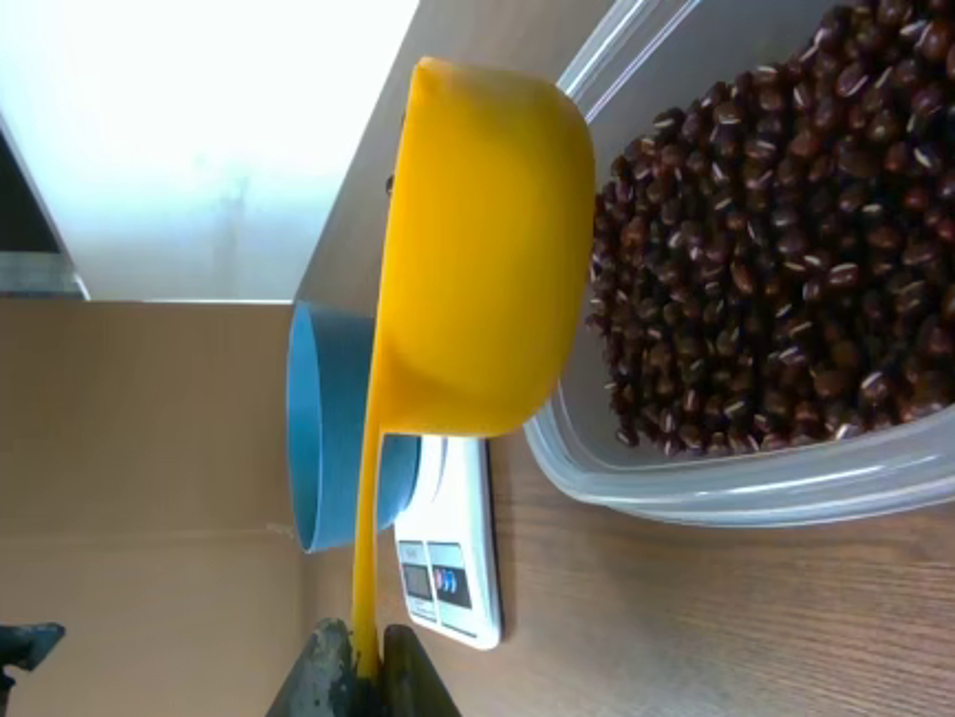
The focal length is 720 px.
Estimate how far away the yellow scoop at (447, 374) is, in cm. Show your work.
Real size: about 2.7 cm
Endpoints: (374, 364), (549, 389)
Size in the image = sqrt((549 - 374)^2 + (389 - 364)^2) = 177 px
Depth = focal length * real size / size in the image = 720 * 2.7 / 177 = 11.0 cm
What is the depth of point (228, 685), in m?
1.20
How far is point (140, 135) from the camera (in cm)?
75.8
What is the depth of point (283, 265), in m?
1.15
